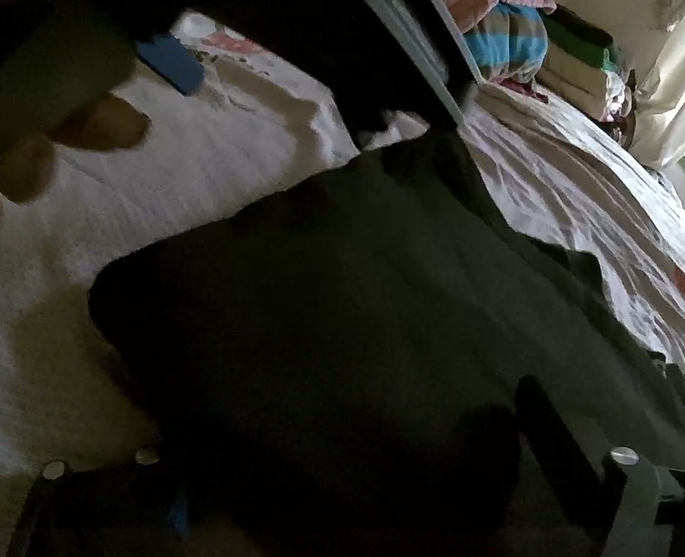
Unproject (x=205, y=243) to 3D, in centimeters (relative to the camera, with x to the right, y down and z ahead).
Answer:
(-4.7, -1.2, 12.3)

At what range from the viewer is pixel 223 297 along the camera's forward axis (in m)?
0.11

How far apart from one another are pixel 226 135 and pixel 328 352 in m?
0.16

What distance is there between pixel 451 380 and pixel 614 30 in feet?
8.96

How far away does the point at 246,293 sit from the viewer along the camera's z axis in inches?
4.35

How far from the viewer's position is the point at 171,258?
0.11 metres

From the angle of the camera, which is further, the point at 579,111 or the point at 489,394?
the point at 579,111

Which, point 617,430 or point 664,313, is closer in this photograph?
point 617,430

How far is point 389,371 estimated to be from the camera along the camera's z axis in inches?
4.18

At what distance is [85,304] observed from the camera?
10.9 centimetres

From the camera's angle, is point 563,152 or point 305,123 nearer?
point 305,123

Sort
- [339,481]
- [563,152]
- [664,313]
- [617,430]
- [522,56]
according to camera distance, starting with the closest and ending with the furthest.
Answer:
[339,481] < [617,430] < [664,313] < [563,152] < [522,56]

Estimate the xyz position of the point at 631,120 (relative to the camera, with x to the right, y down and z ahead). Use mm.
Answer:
(1652, -943, 1550)

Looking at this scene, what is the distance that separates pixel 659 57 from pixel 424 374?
272.5 cm

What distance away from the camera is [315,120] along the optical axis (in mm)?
236

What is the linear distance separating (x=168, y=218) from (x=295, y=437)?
0.11m

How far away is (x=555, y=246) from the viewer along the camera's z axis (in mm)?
217

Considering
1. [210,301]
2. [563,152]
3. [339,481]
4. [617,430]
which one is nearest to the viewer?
[339,481]

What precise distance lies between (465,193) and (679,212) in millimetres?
1288

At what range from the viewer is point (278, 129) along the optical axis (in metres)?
0.22

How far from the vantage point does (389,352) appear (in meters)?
0.11

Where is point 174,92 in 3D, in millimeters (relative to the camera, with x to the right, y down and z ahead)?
(-119, -126, 215)

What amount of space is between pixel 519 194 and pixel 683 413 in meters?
0.23
